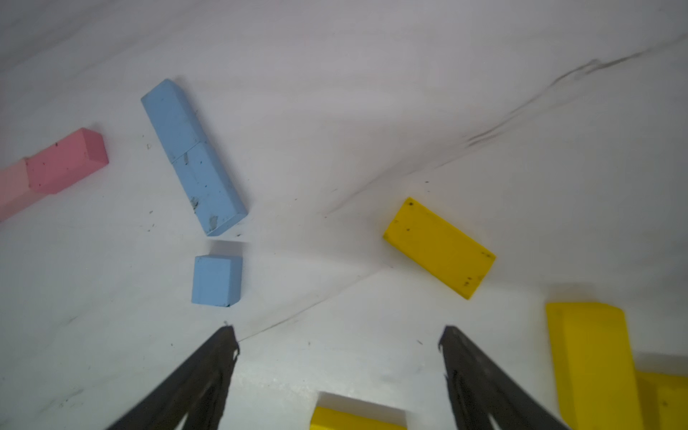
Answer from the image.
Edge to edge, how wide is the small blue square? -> about 0.032 m
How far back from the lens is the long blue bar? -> about 0.178 m
